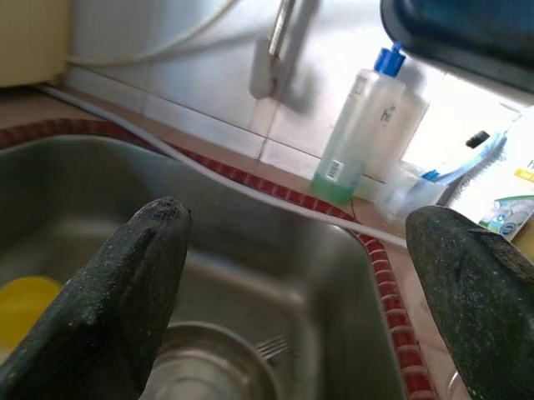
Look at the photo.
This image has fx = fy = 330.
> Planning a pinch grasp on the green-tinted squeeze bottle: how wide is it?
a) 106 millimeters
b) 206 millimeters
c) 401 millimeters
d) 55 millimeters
d)
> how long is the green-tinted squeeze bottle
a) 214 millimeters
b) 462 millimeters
a)
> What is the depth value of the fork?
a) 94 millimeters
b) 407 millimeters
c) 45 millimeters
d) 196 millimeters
b)
